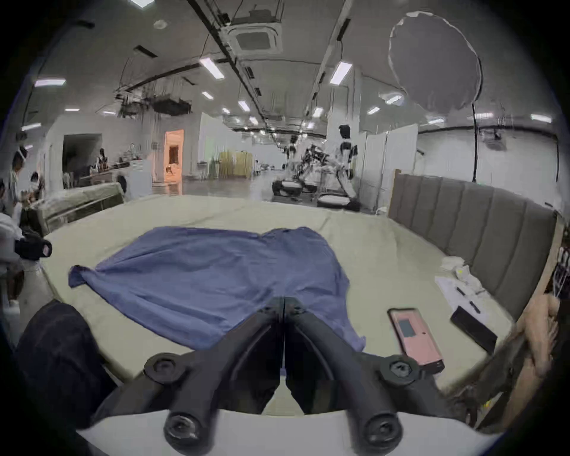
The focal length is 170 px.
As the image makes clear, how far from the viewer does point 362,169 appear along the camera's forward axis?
3874mm

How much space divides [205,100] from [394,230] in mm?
9206

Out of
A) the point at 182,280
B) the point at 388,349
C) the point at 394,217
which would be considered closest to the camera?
the point at 388,349

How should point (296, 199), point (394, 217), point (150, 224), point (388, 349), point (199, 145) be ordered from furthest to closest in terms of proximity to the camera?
point (199, 145)
point (296, 199)
point (394, 217)
point (150, 224)
point (388, 349)

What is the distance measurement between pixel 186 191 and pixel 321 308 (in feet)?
16.462

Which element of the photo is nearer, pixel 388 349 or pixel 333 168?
pixel 388 349

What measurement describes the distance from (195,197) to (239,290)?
41.62 inches

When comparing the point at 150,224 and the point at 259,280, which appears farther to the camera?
the point at 150,224

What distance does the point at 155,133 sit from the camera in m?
5.367

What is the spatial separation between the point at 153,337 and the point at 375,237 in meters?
0.815

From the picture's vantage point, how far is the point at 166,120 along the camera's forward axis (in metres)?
5.488

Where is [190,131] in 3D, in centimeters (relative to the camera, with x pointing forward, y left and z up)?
(575.2, 408.0, 418.3)

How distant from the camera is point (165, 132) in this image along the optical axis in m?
5.748

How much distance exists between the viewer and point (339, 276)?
1.274 feet

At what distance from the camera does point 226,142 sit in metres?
7.282

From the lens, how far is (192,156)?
613.1cm

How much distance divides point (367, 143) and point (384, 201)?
173.7 cm

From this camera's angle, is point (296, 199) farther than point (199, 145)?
No

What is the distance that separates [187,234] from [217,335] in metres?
0.418

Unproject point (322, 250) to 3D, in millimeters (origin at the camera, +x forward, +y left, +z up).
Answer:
(487, -110, -65)

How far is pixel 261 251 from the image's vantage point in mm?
470

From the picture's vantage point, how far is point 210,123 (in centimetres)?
626.9

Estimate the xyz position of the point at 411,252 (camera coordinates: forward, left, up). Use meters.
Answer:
(0.548, -0.506, -0.098)
